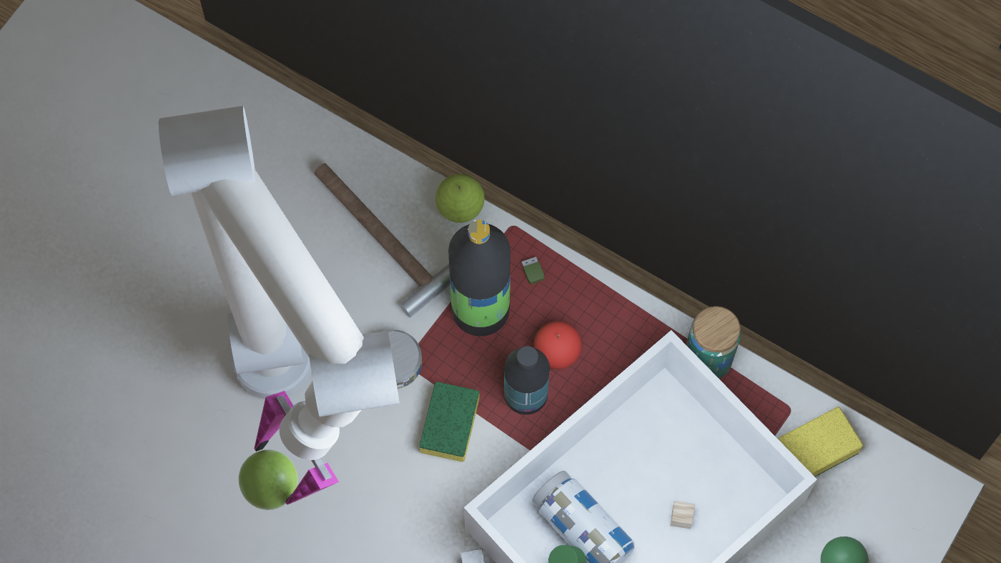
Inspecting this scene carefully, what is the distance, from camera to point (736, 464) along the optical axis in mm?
3025

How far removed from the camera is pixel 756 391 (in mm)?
3069

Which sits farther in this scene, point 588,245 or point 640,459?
point 588,245

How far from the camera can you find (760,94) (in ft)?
9.90

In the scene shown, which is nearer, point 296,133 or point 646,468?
point 646,468

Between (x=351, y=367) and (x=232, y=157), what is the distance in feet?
0.96

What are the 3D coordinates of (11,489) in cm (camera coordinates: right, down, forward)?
(-71.9, 30.6, 301.2)

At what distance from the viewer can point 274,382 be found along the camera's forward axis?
303.6 cm

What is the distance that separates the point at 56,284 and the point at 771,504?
3.701 ft

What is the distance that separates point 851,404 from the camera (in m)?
3.75

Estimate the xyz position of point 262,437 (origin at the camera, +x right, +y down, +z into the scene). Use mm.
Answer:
(-305, 201, 2634)

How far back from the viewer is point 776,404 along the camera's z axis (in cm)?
306.2

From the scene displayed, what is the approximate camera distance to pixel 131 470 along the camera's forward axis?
3.02 metres

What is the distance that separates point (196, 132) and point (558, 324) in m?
0.86

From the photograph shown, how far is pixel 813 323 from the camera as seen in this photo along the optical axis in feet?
11.87

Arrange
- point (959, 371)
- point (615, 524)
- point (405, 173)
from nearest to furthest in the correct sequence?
1. point (615, 524)
2. point (405, 173)
3. point (959, 371)

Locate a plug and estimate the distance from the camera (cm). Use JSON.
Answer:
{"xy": [533, 270], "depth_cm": 312.9}

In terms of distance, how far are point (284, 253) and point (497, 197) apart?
1541 millimetres
